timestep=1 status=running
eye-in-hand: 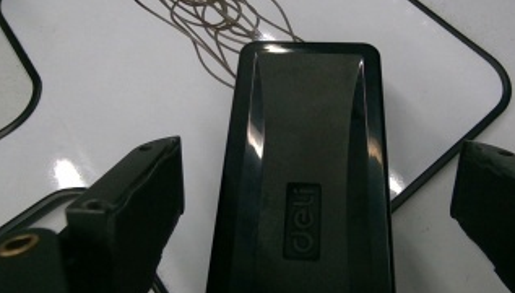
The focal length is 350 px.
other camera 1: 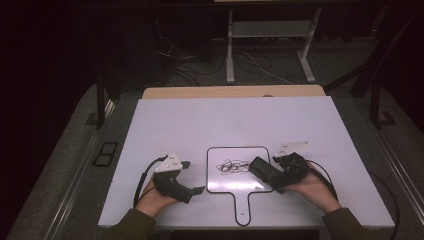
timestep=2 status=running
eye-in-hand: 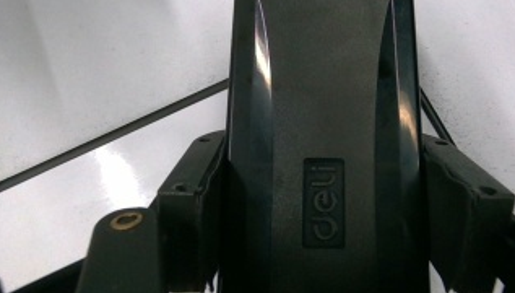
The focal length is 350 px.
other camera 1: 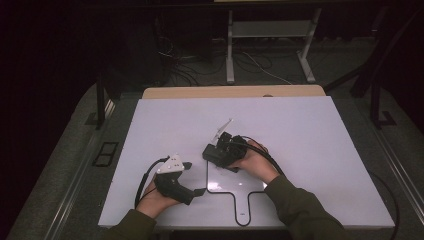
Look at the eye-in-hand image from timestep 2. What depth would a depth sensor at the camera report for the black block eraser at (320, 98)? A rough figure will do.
78 mm
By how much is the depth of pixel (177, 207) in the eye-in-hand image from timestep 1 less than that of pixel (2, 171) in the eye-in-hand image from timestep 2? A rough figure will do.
31 mm
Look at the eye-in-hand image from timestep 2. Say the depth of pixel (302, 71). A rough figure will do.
80 mm
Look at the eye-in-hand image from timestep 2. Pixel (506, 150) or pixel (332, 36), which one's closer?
pixel (332, 36)
